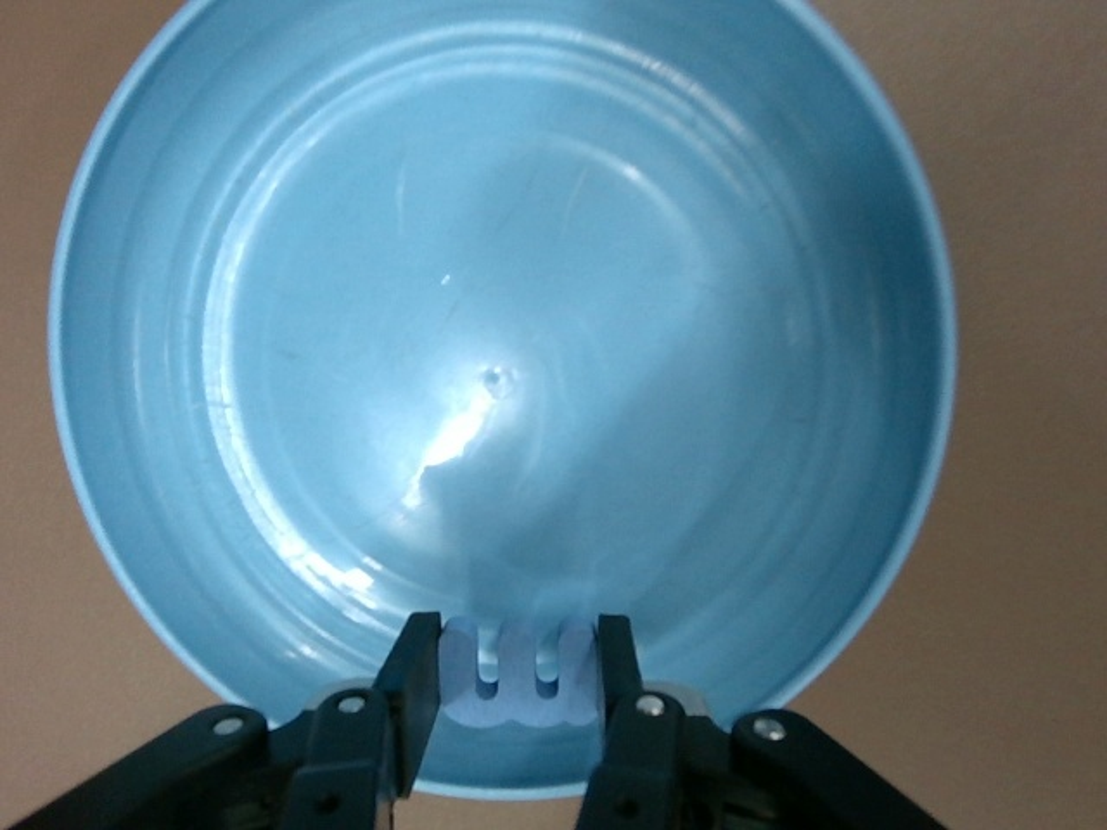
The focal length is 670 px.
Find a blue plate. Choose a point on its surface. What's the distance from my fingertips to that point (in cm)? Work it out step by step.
Where the fingertips would meet: pixel (516, 675), depth ~ 16.4 cm
Blue plate: pixel (500, 346), depth ~ 16.6 cm
Forward = object depth - fingertip depth = 16.6 - 16.4 = 0.2 cm
Right of the fingertips ~ -0.4 cm
Down from the fingertips ~ -8.1 cm
Total distance = sqrt(forward**2 + right**2 + down**2) = sqrt(0.2**2 + (-0.4)**2 + (-8.1)**2) = 8.1 cm
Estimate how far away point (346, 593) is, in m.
0.175
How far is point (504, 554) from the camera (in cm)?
17.2
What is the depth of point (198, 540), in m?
0.170
